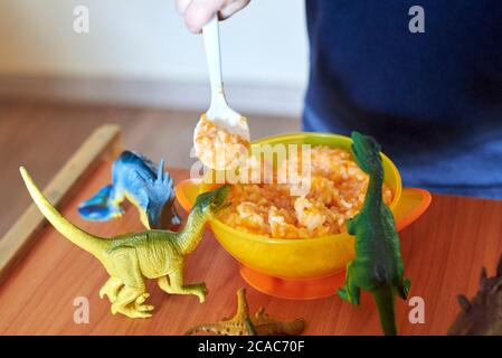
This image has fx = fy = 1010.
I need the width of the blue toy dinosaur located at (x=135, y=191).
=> around 0.051 m
